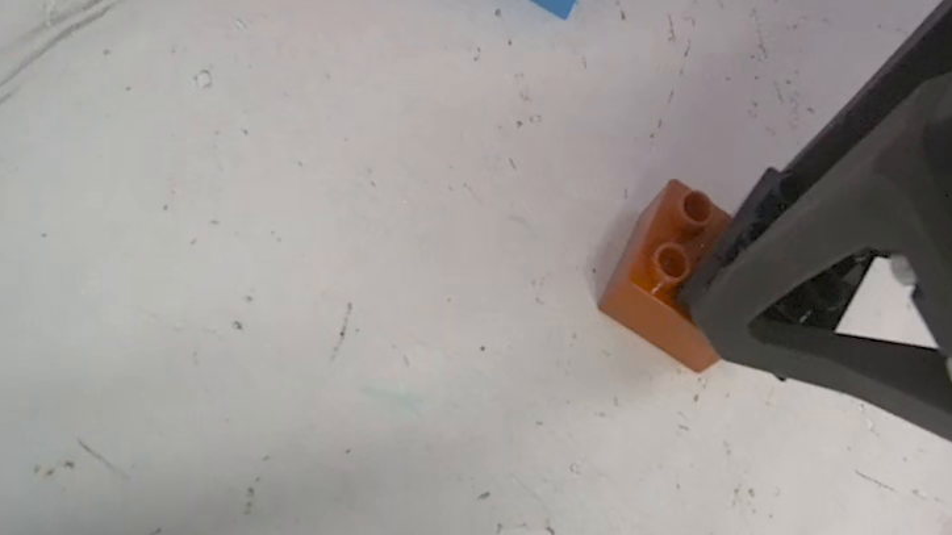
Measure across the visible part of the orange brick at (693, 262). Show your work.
Physical size ≈ 3.6 cm
Opposite edges: (650, 342), (722, 211)
Apparent size = √((722 - 650)² + (342 - 211)²) = 149 px
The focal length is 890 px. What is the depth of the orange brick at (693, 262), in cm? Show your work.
Distance from the camera = focal length × physical size / apparent size = 890 × 3.6 / 149 = 21.5 cm
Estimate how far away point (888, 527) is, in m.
0.23
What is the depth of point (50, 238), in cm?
19.0
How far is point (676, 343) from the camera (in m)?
0.22
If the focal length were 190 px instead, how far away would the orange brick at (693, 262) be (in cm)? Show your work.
Distance from the camera = focal length × physical size / apparent size = 190 × 3.6 / 149 = 4.6 cm
